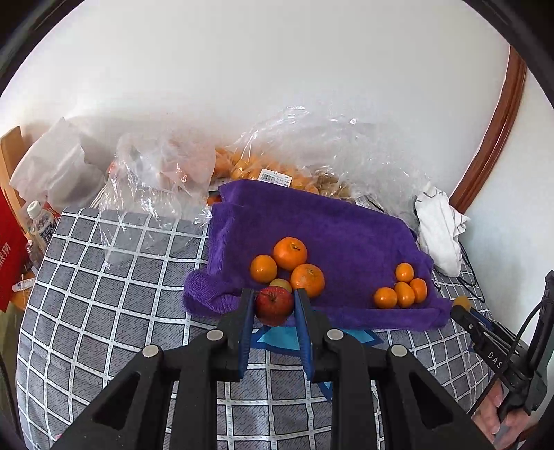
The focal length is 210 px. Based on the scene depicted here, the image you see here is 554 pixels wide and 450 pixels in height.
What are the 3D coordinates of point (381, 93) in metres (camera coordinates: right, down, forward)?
(0.234, -0.320, 0.337)

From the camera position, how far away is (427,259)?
307 mm

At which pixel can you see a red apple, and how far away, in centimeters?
(274, 305), 10.9 centimeters

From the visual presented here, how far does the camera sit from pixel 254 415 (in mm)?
151

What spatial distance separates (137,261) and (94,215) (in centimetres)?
11.7

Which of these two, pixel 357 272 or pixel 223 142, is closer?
pixel 357 272

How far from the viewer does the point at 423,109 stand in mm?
349

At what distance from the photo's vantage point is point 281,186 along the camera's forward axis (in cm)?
34.1

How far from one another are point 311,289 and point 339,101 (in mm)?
379

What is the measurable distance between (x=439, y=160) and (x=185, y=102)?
67.6 cm

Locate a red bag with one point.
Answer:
(10, 256)

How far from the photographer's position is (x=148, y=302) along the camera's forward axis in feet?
0.660

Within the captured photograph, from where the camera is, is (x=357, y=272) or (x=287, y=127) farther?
(x=287, y=127)

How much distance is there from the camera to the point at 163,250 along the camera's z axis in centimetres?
24.7

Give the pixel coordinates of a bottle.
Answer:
[39, 221]

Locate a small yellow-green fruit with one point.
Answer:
(281, 284)

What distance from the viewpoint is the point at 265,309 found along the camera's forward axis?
109mm

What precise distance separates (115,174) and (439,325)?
1.868 ft

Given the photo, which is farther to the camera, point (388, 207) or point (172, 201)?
point (388, 207)

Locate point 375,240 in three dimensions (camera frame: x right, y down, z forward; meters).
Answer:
(0.190, 0.001, 0.364)

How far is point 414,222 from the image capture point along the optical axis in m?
0.442

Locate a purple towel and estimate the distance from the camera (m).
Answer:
(329, 228), 0.352 m
